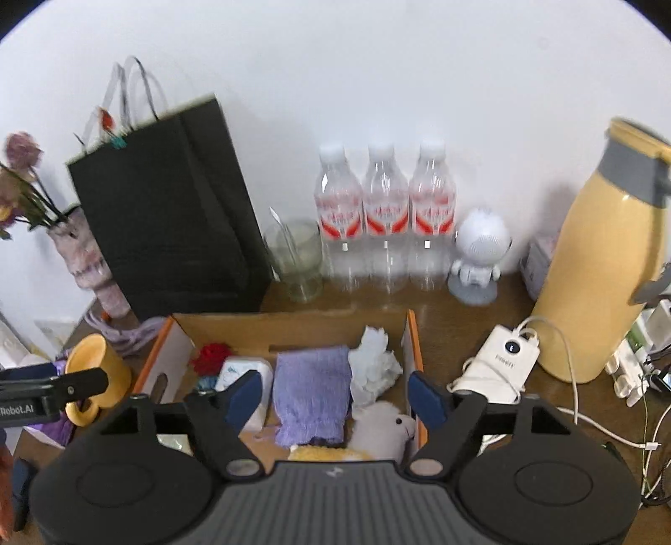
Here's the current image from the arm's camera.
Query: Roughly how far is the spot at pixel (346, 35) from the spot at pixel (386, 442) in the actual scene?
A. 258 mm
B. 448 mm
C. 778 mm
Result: B
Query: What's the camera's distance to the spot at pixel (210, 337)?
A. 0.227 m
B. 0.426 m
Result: B
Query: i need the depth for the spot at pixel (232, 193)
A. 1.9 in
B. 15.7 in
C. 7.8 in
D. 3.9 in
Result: B
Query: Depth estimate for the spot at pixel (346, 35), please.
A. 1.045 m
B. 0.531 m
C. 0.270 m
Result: C
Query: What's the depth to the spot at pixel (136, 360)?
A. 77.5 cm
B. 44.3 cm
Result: B
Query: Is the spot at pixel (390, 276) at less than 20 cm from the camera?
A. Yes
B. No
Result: B
